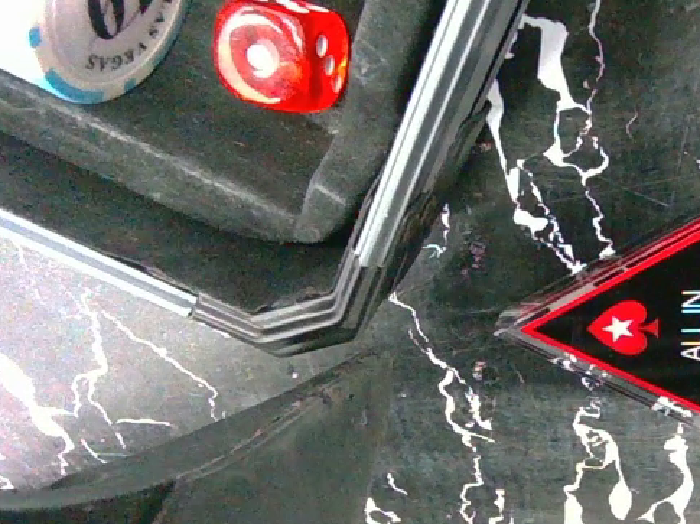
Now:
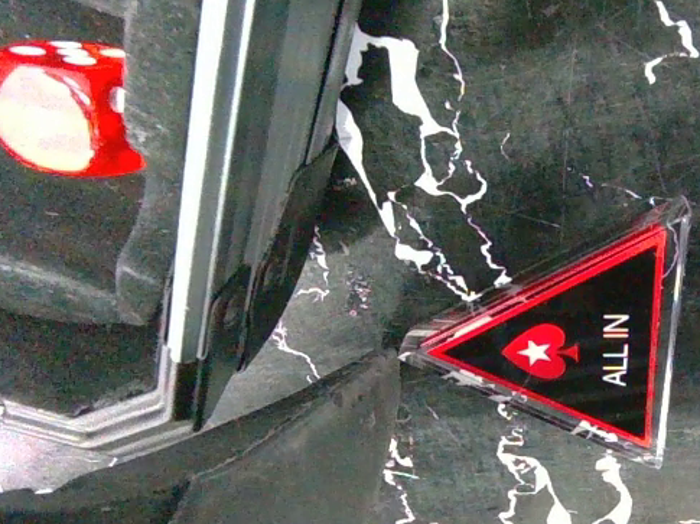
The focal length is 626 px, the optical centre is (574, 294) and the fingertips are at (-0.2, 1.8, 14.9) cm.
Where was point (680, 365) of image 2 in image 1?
out of view
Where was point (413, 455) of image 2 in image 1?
[493, 418]
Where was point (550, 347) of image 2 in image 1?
[632, 323]
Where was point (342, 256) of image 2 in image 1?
[465, 216]
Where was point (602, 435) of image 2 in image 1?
[679, 411]
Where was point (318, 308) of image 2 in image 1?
[433, 264]
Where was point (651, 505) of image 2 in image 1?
out of view
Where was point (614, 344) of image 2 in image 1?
[692, 320]
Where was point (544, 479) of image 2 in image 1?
[613, 455]
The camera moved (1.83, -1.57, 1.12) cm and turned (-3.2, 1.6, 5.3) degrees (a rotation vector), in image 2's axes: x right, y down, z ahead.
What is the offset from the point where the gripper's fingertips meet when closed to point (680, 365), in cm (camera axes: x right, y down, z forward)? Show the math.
Match in image 1: out of view, so can't triangulate
Depth ≈ 15.0 cm
Right of the camera = (x - centre x) × depth / focal length = (680 - 574) × 15.0 / 626 = 2.5 cm
Down from the camera = (y - centre y) × depth / focal length = (365 - 294) × 15.0 / 626 = 1.7 cm
From the fingertips = (right, down, depth) - fingertips = (2.5, 1.7, 15.0) - (-0.2, 1.8, 14.9) = (2.7, -0.1, 0.1) cm
Would closing now pinch that exact spot? maybe
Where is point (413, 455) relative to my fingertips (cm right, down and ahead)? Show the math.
Match in image 1: (493, 418)
Lens distortion: small
With the camera's turn undone = (493, 418) rotated by (3.2, -1.6, -5.3) degrees = (486, 390)
Disparity in x = 486 - 413 = 73 px
Pixels from centre = 486 - 574 = -88 px
Depth = (focal length × move right - pixels from centre × move ahead) / disparity = (626 × 1.83 - (-88) × 1.12) / 73 = (1145.58 - (-98.56)) / 73 = 1244.14 / 73 = 17.0 cm
Right of the camera = (x - centre x) × depth / focal length = (413 - 574) × 17.0 / 626 = -4.4 cm
Down from the camera = (y - centre y) × depth / focal length = (455 - 294) × 17.0 / 626 = 4.4 cm
From the fingertips = (right, down, depth) - fingertips = (-4.4, 4.4, 17.0) - (-0.2, 1.8, 14.9) = (-4.2, 2.6, 2.1) cm
Would closing now pinch that exact spot? no
